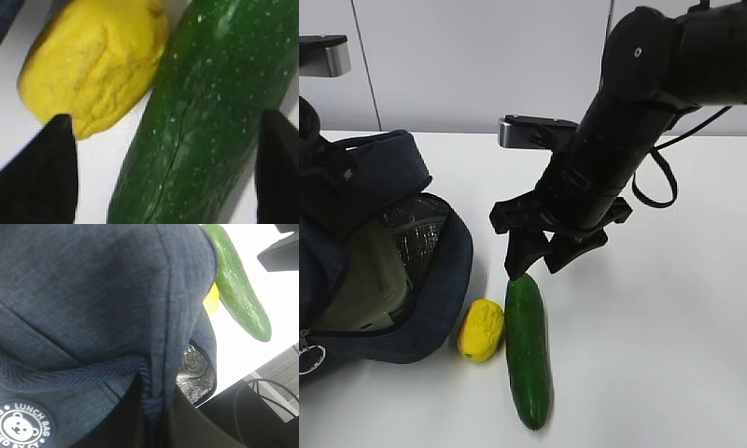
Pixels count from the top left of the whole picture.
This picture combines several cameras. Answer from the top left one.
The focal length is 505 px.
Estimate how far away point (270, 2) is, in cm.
16.6
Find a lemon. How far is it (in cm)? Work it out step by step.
Pixel: (98, 54)
Opposite edges: (54, 19), (144, 96)
Size in pixels = √((144 - 54)² + (96 - 19)²) = 118 px
Physical size ≈ 4.6 cm
Depth = focal length · physical size / size in pixels = 505 · 4.6 / 118 = 19.7 cm
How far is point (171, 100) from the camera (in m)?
0.181
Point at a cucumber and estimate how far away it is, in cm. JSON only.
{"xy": [217, 113], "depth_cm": 17.7}
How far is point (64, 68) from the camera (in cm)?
19.0
